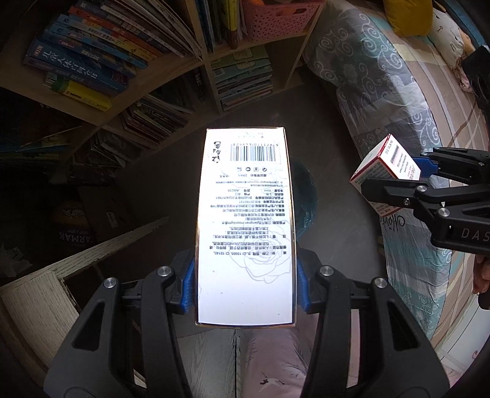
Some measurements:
gripper opening for the tall box (cm) ... 4.6
